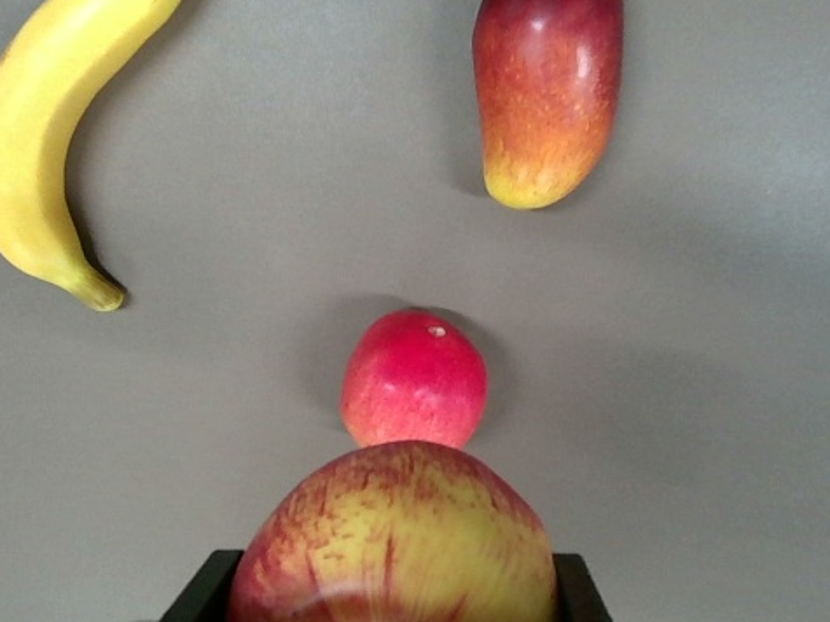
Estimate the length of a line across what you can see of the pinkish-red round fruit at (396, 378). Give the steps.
Physical size ≈ 7.1 cm
Edges: (345, 378), (486, 378)
Apparent size = 486 - 345 = 141 px
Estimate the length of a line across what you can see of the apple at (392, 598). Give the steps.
Physical size ≈ 6.6 cm
Edges: (229, 598), (554, 598)
Apparent size = 554 - 229 = 325 px
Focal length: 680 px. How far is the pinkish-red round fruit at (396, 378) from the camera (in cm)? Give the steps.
Depth = focal length * physical size / apparent size = 680 * 7.1 / 141 = 34.2 cm
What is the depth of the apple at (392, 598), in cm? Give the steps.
Depth = focal length * physical size / apparent size = 680 * 6.6 / 325 = 13.8 cm
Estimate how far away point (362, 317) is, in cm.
38.4
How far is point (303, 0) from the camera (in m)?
0.331
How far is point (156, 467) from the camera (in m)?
0.421
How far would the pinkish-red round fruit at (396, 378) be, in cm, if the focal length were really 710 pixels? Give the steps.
Depth = focal length * physical size / apparent size = 710 * 7.1 / 141 = 35.8 cm
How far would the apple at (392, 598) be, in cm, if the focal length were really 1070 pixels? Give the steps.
Depth = focal length * physical size / apparent size = 1070 * 6.6 / 325 = 21.7 cm
